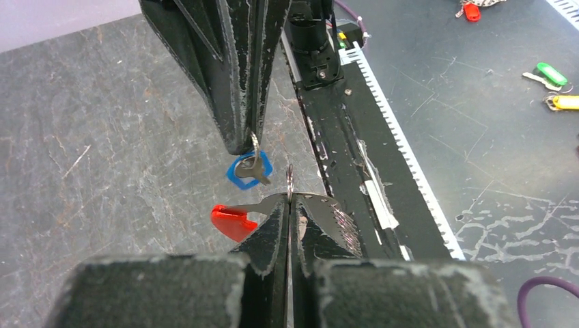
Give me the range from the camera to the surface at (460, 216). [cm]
Around 36.7 centimetres
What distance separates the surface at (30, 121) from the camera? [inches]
Around 21.8 inches
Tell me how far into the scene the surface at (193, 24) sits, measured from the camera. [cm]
Around 11.3 centimetres
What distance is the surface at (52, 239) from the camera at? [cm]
Around 43.2 centimetres
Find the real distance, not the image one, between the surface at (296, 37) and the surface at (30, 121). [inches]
Around 20.7 inches
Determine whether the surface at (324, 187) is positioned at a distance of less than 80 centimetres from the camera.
Yes
